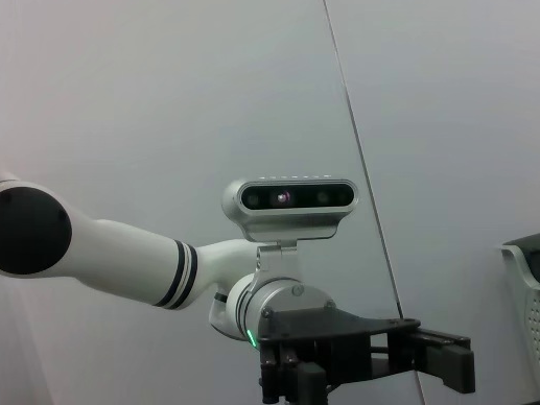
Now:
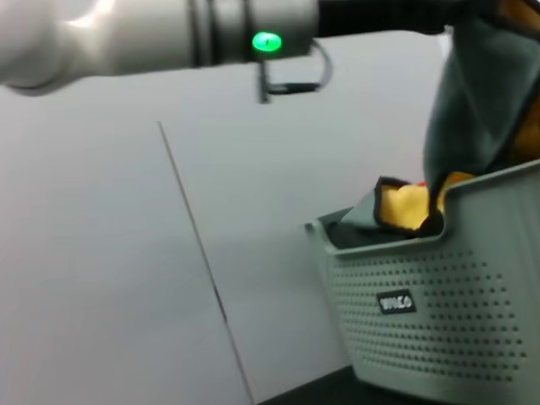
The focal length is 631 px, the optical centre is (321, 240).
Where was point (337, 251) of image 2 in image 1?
[539, 286]
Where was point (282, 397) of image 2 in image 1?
out of view
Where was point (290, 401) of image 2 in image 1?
out of view
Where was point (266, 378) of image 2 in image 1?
[446, 401]
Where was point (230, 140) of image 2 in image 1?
[426, 148]
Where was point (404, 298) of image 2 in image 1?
out of view
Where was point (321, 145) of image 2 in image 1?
[527, 155]
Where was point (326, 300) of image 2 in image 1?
[518, 326]
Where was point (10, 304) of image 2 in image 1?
[207, 301]
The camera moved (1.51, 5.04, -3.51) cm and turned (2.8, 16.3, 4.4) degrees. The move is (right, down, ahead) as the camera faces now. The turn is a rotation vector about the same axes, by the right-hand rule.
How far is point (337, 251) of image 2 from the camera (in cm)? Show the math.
Same point in image 1: (539, 286)
Lens distortion: small
Without the rotation = (539, 286) rotated by (-2.8, -16.3, -4.4) degrees = (356, 305)
Shift in y = 305 - 251 = 54 px
Pixels from centre = 305 - 240 = 65 px
Depth = (focal length × move down - pixels from centre × move ahead) / shift = (631 × 5.04 - 65 × (-3.51)) / 54 = (3180.24 - (-228.15)) / 54 = 3408.39 / 54 = 63.1 cm
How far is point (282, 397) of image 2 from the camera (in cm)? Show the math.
Same point in image 1: out of view, so can't triangulate
Depth ≈ 75.4 cm
